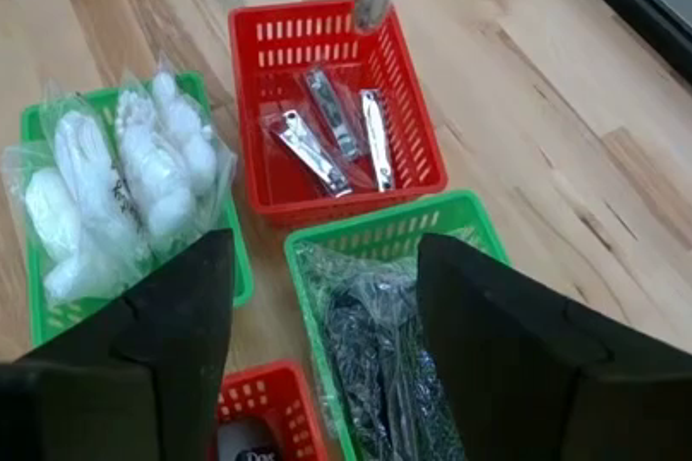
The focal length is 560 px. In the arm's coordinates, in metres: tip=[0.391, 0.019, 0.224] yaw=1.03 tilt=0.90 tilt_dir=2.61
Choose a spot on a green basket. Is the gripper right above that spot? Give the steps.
Green basket: at (381, 235)
Going straight down, the gripper lands at: (302, 389)
Gap right in the image ≈ 0.046 m
Gap up in the image ≈ 0.084 m
Image right, in the arm's axes = (cos(yaw), sin(yaw)) = (cos(1.03), sin(1.03)) = (0.515, 0.857)
Image up, in the arm's axes = (-sin(yaw), cos(yaw)) = (-0.857, 0.515)
Move = gap right × image right + gap up × image up = 0.046 × (0.515, 0.857) + 0.084 × (-0.857, 0.515) = (-0.048, 0.083) m
Target = tip + move = (0.391, 0.019) + (-0.048, 0.083) = (0.343, 0.102) m
Distance to move = √((-0.048)² + 0.083²) = 0.096 m
Lined up (within 0.02 m)? 0.096 ≥ 0.02, so no
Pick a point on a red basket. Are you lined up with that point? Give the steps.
Red basket: at (290, 38)
Going straight down, the gripper lands at: (302, 389)
Gap right in the image ≈ -0.002 m
Gap up in the image ≈ 0.240 m
Image right, in the arm's axes = (cos(yaw), sin(yaw)) = (cos(1.03), sin(1.03)) = (0.515, 0.857)
Image up, in the arm's axes = (-sin(yaw), cos(yaw)) = (-0.857, 0.515)
Move = gap right × image right + gap up × image up = -0.002 × (0.515, 0.857) + 0.240 × (-0.857, 0.515) = (-0.207, 0.122) m
Target = tip + move = (0.391, 0.019) + (-0.207, 0.122) = (0.184, 0.141) m
Distance to move = √((-0.207)² + 0.122²) = 0.240 m
Lined up (within 0.02 m)? 0.240 ≥ 0.02, so no
